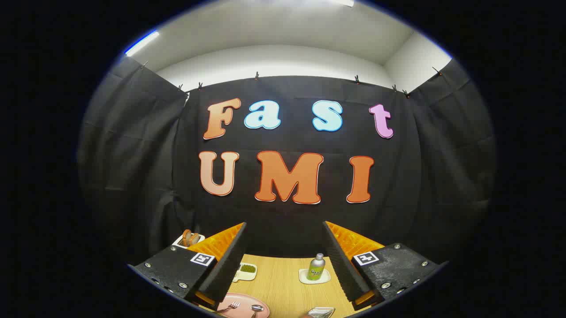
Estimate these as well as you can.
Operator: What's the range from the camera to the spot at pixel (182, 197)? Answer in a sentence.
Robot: From where the picture was taken, the spot at pixel (182, 197) is about 31.2 inches away.
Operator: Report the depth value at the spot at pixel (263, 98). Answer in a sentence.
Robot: The camera sees the spot at pixel (263, 98) at a depth of 32.2 inches.
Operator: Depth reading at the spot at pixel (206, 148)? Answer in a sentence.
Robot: From the viewpoint of this photo, the spot at pixel (206, 148) is 32.5 inches away.
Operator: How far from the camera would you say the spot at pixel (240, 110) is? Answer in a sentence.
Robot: In camera coordinates, the spot at pixel (240, 110) has a depth of 32.5 inches.
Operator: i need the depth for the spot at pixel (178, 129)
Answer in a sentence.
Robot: Measured from the camera, the spot at pixel (178, 129) is 33.0 inches away.
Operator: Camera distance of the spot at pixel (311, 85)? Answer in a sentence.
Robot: From the lens, the spot at pixel (311, 85) is about 31.5 inches away.
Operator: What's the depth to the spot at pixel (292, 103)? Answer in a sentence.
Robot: The spot at pixel (292, 103) sits 31.3 inches from the camera.
